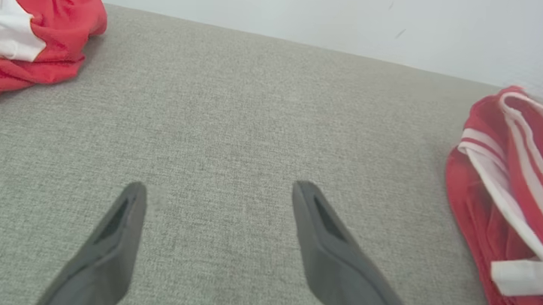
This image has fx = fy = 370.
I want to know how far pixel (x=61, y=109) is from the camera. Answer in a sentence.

I'd say 220 mm.

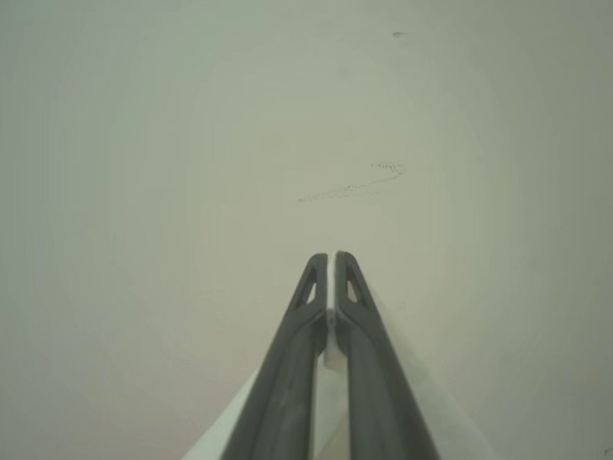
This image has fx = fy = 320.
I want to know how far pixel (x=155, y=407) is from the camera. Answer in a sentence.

I'd say 290 mm.

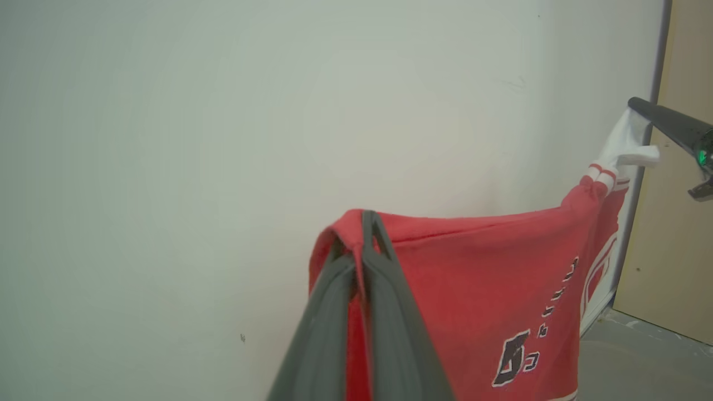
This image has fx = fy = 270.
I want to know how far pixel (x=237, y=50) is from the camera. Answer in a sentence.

I'd say 218 mm.

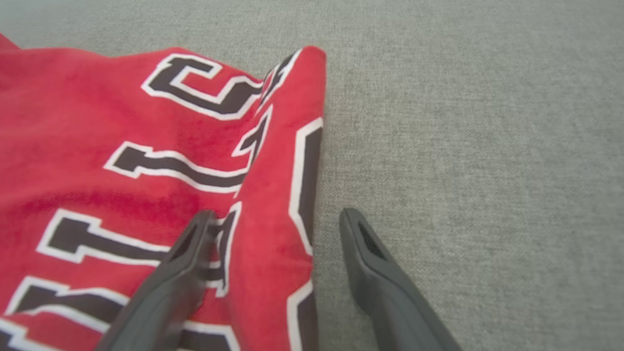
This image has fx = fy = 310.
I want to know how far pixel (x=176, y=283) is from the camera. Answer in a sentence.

I'd say 75 mm.

